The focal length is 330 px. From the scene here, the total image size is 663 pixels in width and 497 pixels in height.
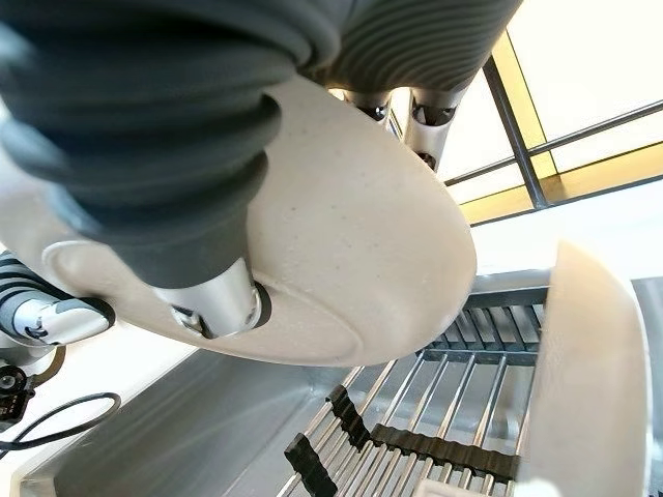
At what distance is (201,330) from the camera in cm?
9.9

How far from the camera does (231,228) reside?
67 mm

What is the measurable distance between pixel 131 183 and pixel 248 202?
0.02 meters

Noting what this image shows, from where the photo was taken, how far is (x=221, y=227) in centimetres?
6.2

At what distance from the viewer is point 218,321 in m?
0.09

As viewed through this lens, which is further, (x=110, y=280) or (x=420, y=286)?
(x=110, y=280)

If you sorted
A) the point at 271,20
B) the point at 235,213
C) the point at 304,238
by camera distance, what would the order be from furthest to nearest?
the point at 304,238 > the point at 235,213 > the point at 271,20

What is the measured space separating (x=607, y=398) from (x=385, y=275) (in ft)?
0.36

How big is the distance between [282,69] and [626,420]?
17.2cm

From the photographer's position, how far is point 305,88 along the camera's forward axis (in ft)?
0.22

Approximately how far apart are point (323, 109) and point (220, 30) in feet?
0.10

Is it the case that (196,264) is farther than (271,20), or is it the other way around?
(196,264)

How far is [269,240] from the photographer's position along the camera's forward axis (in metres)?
0.09

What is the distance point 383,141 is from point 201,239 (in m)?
0.04

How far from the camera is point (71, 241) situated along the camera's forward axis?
0.430 ft

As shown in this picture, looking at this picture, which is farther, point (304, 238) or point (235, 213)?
point (304, 238)

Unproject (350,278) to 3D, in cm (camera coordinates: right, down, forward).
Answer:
(1.2, 0.5, 10.8)

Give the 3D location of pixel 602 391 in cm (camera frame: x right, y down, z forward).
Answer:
(11.8, 5.3, 13.4)

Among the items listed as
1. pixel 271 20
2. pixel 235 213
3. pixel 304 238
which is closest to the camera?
pixel 271 20

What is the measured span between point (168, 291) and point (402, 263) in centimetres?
6.9

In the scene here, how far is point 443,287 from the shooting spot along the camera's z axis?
0.11m

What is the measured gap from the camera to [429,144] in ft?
0.43

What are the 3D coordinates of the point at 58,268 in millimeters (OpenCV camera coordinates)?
(-113, 2, 144)
